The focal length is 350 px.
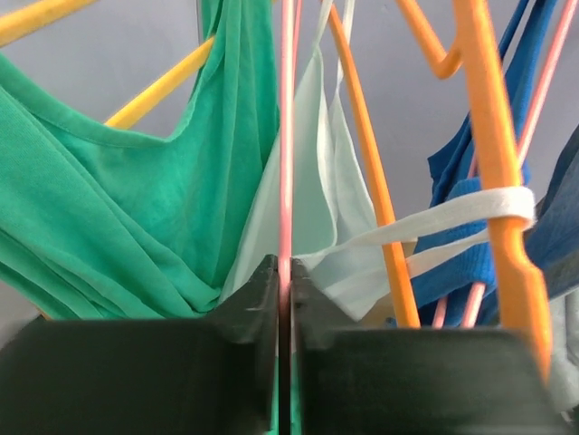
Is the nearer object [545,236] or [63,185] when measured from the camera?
[63,185]

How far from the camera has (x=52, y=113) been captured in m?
0.14

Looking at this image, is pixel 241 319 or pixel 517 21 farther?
pixel 517 21

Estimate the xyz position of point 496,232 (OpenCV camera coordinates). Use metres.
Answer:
(0.056, 0.003, 0.096)

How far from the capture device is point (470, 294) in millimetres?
129

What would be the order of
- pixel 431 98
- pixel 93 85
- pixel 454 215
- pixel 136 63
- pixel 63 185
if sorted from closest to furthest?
pixel 454 215, pixel 63 185, pixel 93 85, pixel 136 63, pixel 431 98

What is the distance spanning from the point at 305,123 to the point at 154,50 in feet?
1.01

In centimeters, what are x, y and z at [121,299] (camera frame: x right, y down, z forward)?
(-10.6, 4.9, 22.0)

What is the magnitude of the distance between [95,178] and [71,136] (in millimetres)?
29

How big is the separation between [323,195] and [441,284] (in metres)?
0.11

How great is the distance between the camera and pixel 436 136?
54.6cm

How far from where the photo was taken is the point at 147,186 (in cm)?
24.4

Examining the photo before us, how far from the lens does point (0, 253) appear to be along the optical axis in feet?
0.47

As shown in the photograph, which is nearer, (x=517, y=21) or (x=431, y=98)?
(x=517, y=21)

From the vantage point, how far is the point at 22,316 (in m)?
0.46

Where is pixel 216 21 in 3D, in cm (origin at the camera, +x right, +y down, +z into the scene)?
(-5.0, -13.6, 23.8)

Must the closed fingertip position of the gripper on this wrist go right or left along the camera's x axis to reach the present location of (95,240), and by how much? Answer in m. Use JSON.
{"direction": "left", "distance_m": 0.097}

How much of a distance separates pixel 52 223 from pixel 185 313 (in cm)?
18.5

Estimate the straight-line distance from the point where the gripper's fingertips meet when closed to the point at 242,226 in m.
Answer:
0.22

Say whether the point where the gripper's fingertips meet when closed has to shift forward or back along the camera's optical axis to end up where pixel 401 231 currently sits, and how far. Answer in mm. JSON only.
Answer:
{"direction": "back", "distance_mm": 18}

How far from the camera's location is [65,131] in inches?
5.95

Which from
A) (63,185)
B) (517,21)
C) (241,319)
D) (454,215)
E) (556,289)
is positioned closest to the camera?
(241,319)

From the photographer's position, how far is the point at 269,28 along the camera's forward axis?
0.913 ft

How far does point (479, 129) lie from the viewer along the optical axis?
0.10m

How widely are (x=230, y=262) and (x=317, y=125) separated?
19.6 centimetres

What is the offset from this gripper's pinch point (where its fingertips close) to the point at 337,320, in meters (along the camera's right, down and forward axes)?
(0.013, 0.004, -0.065)

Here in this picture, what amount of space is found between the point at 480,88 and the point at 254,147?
24.2 centimetres
